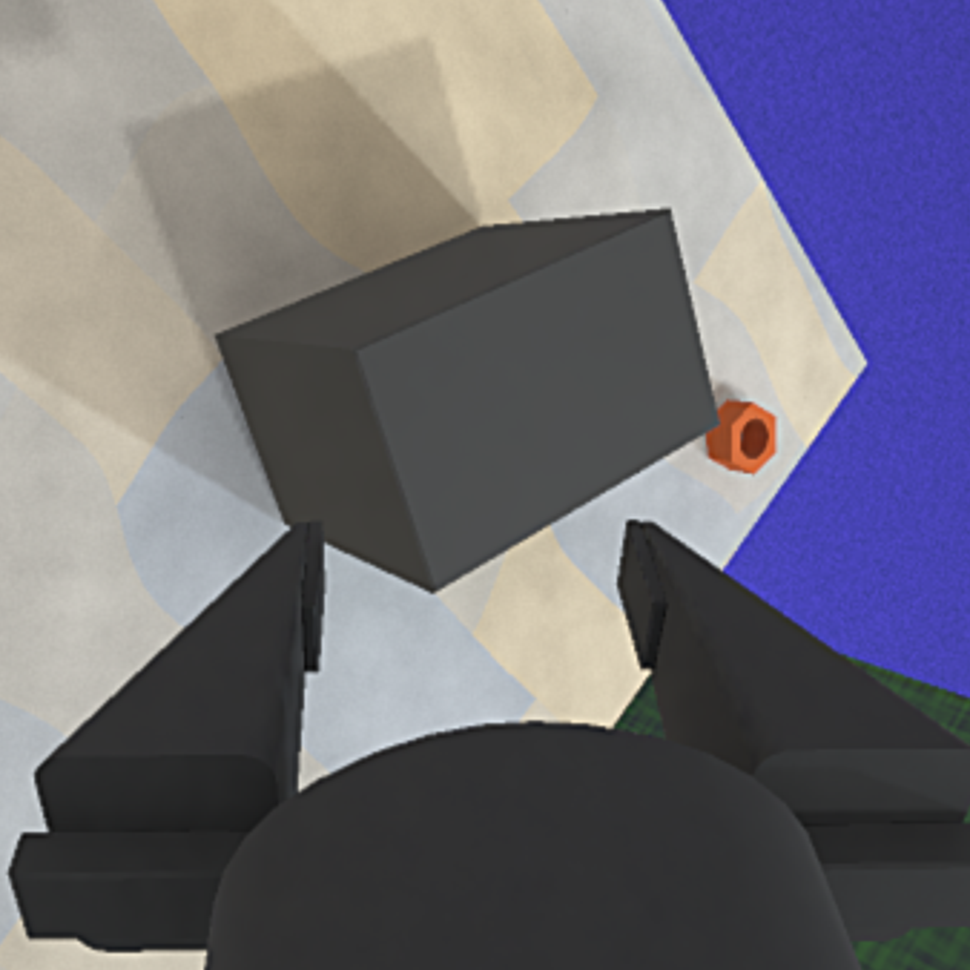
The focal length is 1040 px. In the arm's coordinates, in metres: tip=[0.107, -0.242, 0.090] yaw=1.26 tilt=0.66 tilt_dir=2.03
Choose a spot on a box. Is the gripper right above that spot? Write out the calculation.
Box: at (474, 388)
Going straight down, the gripper lands at: (165, 436)
Error right in the picture ≈ 0.049 m
Error up in the picture ≈ 0.019 m
Picture right, in the arm's axes = (cos(yaw), sin(yaw)) = (cos(1.26), sin(1.26)) = (0.306, 0.952)
Picture up, in the arm's axes = (-sin(yaw), cos(yaw)) = (-0.952, 0.306)
Move = error right * picture right + error up * picture up = 0.049 * (0.306, 0.952) + 0.019 * (-0.952, 0.306) = (-0.003, 0.052) m
Goal = tip + move = (0.107, -0.242) + (-0.003, 0.052) = (0.104, -0.190) m
Length of the move = sqrt((-0.003)^2 + 0.052^2) = 0.052 m
Lined up (within 0.02 m)? 0.052 >= 0.02, so no
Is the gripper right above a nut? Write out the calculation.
Nut: at (750, 443)
Going straight down, the gripper lands at: (165, 436)
Error right in the picture ≈ 0.245 m
Error up in the picture ≈ -0.019 m
Picture right, in the arm's axes = (cos(yaw), sin(yaw)) = (cos(1.26), sin(1.26)) = (0.306, 0.952)
Picture up, in the arm's axes = (-sin(yaw), cos(yaw)) = (-0.952, 0.306)
Move = error right * picture right + error up * picture up = 0.245 * (0.306, 0.952) + (-0.019) * (-0.952, 0.306) = (0.093, 0.227) m
Goal = tip + move = (0.107, -0.242) + (0.093, 0.227) = (0.200, -0.015) m
Length of the move = sqrt(0.093^2 + 0.227^2) = 0.245 m
Lined up (within 0.02 m)? 0.245 >= 0.02, so no
